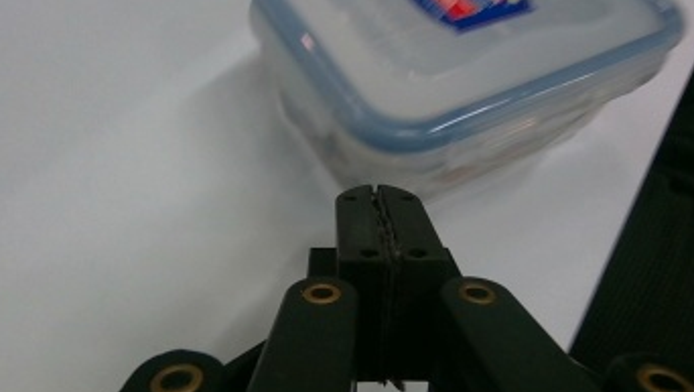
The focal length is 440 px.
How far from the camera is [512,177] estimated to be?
0.549ft

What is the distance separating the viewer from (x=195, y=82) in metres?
0.182

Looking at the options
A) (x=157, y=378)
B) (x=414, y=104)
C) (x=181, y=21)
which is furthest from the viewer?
(x=181, y=21)

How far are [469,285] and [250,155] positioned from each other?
0.110m

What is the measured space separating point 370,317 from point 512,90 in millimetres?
75

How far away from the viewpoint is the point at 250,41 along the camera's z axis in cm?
19.9

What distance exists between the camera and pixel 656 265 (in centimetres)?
20.8

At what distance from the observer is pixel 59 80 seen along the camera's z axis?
0.582ft

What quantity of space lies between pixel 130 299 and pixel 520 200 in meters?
0.136

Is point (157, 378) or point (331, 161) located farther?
point (331, 161)

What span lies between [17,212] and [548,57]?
0.573ft

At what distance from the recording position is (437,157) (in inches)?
4.47

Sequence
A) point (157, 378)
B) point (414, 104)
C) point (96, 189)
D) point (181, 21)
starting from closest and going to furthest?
1. point (157, 378)
2. point (414, 104)
3. point (96, 189)
4. point (181, 21)

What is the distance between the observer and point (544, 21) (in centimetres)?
13.6

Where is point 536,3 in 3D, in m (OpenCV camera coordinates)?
(0.059, -0.060, 0.140)

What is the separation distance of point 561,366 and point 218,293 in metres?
0.103

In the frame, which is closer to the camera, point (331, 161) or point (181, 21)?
point (331, 161)

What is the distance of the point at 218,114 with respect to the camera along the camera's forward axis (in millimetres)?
174

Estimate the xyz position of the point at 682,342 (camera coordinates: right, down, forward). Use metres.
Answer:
(0.144, 0.063, 0.191)

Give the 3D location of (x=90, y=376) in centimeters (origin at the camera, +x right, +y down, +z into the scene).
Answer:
(-7.2, 5.0, 11.8)

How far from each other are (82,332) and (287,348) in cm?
9.6

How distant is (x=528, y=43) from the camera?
0.130 m

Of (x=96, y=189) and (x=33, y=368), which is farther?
(x=96, y=189)
